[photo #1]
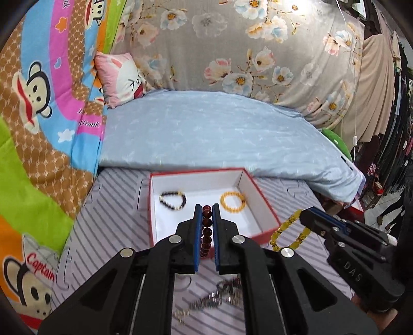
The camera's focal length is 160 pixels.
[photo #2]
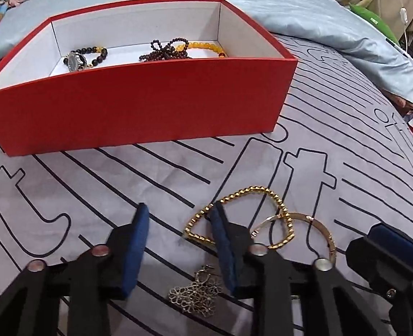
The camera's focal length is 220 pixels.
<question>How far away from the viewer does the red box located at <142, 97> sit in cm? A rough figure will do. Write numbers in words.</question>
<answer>twelve centimetres</answer>
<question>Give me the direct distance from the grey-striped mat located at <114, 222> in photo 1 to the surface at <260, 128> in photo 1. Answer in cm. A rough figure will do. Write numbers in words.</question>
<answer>seventy-one centimetres</answer>
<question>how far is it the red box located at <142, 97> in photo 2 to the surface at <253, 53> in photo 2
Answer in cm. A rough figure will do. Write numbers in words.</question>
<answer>twelve centimetres</answer>
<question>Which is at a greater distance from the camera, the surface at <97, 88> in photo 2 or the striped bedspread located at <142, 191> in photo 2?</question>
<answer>the striped bedspread located at <142, 191> in photo 2</answer>
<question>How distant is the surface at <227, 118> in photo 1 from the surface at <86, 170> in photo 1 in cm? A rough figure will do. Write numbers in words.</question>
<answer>sixty-five centimetres</answer>
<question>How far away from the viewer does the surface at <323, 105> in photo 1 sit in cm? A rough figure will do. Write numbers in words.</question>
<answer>ninety-two centimetres</answer>
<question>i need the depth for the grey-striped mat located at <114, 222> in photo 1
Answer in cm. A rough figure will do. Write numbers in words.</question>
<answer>twenty-eight centimetres</answer>
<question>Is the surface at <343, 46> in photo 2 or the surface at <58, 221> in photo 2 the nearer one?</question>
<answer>the surface at <58, 221> in photo 2</answer>
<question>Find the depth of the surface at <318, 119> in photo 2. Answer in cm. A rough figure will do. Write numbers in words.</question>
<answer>nineteen centimetres</answer>
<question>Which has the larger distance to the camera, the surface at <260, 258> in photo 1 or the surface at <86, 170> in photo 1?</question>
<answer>the surface at <86, 170> in photo 1</answer>
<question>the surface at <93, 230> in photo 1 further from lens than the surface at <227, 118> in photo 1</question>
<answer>nope</answer>
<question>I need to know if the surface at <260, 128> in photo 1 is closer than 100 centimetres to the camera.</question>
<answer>yep</answer>
